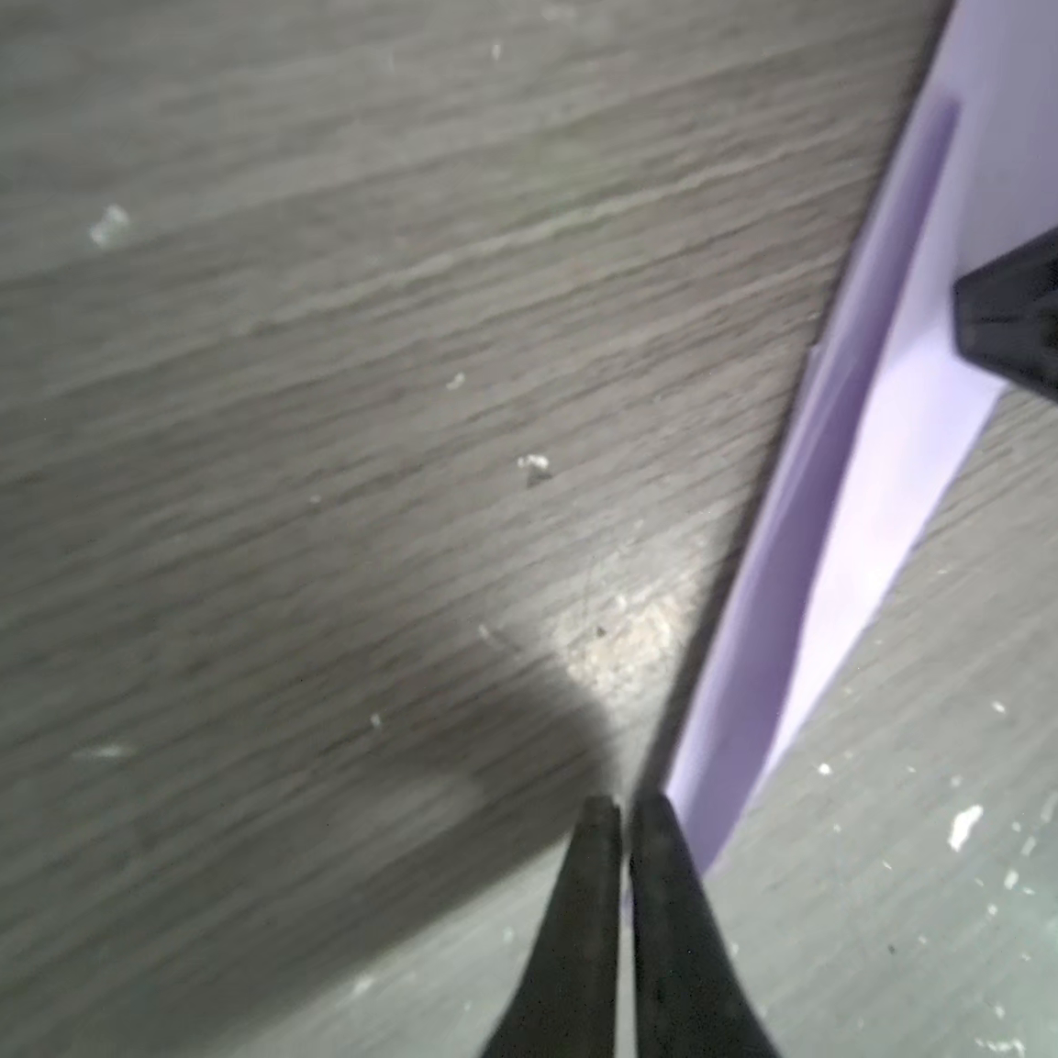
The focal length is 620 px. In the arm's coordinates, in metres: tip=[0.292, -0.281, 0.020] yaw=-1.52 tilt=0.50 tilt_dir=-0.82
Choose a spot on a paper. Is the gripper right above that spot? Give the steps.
Paper: pixel (1050, 84)
Going straight down, the gripper lands at: (593, 806)
Error right in the picture ~ 0.090 m
Error up in the picture ~ 0.116 m
Picture right, in the arm's axes = (cos(yaw), sin(yaw)) = (cos(-1.52), sin(-1.52)) = (0.051, -0.999)
Picture up, in the arm's axes = (-sin(yaw), cos(yaw)) = (0.999, 0.051)
Move = error right * picture right + error up * picture up = 0.090 * (0.051, -0.999) + 0.116 * (0.999, 0.051) = (0.120, -0.084) m
Goal = tip + move = (0.292, -0.281) + (0.120, -0.084) = (0.412, -0.365) m
Distance to move = sqrt(0.120**2 + (-0.084)**2) = 0.146 m
Lined up (within 0.02 m)? 0.146 >= 0.02, so no
